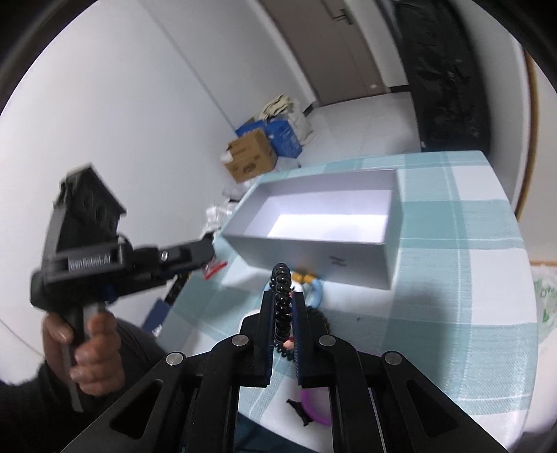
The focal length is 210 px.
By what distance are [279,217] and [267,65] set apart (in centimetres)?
202.6

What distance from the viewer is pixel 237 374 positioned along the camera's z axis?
0.063m

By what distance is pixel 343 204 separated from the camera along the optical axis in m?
0.244

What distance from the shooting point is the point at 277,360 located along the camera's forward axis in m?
0.171

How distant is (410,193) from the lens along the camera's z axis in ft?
0.746

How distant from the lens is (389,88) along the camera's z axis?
1631 mm

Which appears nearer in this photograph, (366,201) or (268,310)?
(268,310)

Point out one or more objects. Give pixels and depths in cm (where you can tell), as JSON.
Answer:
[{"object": "small black clip", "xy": [296, 408], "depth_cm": 12.2}, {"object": "purple ring", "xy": [319, 409]}, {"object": "black bead bracelet", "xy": [282, 286]}, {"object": "box", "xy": [313, 260], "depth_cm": 18.4}, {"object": "bag", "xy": [216, 269]}]

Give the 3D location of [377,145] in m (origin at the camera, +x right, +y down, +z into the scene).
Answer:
(0.561, -0.580, 1.107)

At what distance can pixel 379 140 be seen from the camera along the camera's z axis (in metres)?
1.132

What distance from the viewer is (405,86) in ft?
4.994

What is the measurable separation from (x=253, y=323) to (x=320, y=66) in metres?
2.593

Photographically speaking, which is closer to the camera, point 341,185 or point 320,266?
point 320,266

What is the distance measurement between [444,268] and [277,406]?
0.186 meters

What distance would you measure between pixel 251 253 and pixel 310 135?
1.598 metres

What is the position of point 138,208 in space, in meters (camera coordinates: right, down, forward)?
(-0.692, -0.160, 0.840)

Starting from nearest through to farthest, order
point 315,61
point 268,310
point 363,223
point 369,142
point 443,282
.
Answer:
point 268,310
point 443,282
point 363,223
point 369,142
point 315,61

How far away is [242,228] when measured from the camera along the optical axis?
26.2 centimetres
